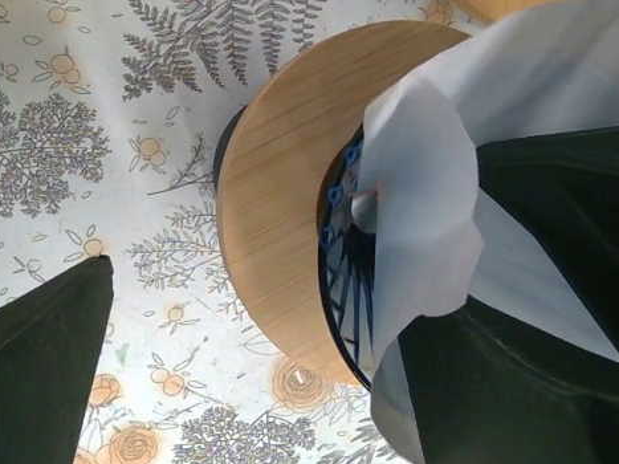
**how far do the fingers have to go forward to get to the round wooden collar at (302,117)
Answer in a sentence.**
The approach-axis offset between the TCP and the round wooden collar at (302,117) is 47 millimetres.

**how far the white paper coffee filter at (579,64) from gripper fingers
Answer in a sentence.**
The distance from the fingertips to the white paper coffee filter at (579,64) is 89 millimetres.

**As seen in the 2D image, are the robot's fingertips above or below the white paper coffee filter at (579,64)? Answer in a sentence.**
The robot's fingertips appear below the white paper coffee filter at (579,64) in the 2D image.

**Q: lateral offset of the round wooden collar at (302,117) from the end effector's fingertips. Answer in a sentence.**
The lateral offset of the round wooden collar at (302,117) from the gripper fingertips is 15 millimetres right.

